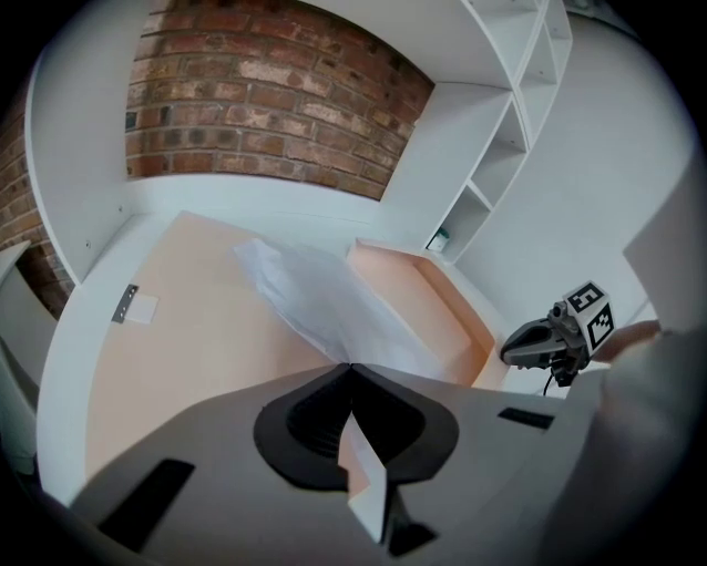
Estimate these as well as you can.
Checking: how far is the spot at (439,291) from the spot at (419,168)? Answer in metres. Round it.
0.33
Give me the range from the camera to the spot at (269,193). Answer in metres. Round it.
0.35
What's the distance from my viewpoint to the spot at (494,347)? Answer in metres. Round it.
0.23
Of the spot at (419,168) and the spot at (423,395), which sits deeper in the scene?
spot at (419,168)
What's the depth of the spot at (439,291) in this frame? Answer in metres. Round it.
0.36
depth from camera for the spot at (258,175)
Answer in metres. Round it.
0.37
